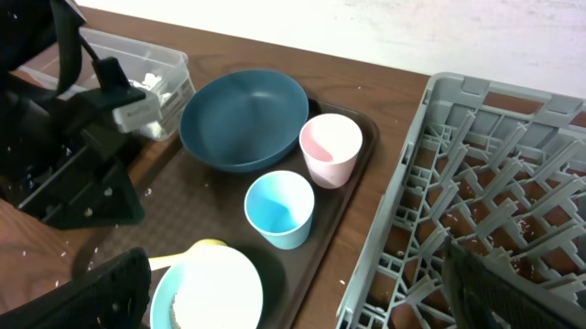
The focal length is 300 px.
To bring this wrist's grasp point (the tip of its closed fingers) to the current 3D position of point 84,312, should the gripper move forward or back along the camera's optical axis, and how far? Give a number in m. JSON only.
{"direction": "back", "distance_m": 0.028}

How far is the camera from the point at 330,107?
502mm

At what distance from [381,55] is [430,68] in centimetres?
8.9

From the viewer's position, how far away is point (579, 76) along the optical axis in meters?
0.422

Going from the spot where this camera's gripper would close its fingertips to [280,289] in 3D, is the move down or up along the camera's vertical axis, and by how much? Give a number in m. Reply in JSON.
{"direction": "down", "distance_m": 0.114}

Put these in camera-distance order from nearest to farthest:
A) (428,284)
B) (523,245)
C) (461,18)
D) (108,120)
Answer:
(108,120), (428,284), (523,245), (461,18)

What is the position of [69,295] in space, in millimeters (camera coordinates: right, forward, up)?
(-48, 63, -29)

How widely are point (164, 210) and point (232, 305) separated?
176 mm

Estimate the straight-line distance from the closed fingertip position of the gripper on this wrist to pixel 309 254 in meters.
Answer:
0.284

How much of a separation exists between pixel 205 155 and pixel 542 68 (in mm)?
521

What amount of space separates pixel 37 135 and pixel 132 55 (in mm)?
407

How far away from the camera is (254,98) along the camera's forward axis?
0.524 m

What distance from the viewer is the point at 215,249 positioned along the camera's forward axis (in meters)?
0.337

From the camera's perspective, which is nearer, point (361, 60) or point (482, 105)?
point (482, 105)

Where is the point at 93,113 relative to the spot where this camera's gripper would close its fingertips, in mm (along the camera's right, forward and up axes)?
(-155, 139, 74)

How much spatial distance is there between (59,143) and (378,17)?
472 millimetres

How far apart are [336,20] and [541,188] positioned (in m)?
0.401

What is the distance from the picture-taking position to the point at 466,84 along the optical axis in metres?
0.378

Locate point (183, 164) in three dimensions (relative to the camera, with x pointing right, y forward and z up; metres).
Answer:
(-0.170, 0.473, -0.002)

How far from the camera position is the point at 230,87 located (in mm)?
515

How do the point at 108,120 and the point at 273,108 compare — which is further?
the point at 273,108

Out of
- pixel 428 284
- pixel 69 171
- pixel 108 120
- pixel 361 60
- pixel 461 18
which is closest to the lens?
pixel 69 171

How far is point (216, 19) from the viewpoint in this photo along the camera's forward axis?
0.655m

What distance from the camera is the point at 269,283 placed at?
13.92 inches

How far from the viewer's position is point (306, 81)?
55.0cm

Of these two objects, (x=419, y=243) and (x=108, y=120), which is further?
(x=419, y=243)

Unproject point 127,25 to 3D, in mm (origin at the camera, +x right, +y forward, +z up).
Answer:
(-418, 758, 356)
